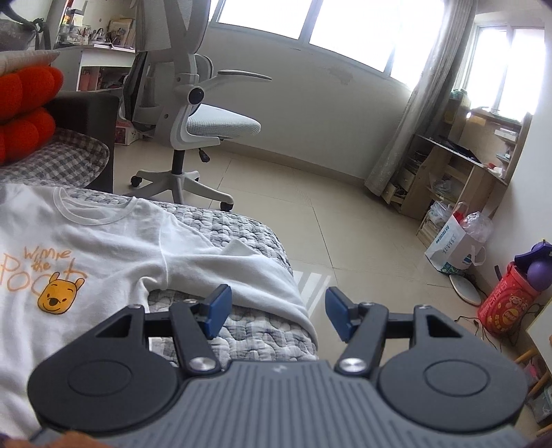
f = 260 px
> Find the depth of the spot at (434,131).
It's 1977 millimeters away.
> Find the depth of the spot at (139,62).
It's 661 millimeters away.
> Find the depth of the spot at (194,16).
It's 529 millimeters away.
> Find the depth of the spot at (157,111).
It's 707 millimeters away.
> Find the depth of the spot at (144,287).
It's 234 millimeters away.
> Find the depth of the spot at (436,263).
It's 1419 millimeters away.
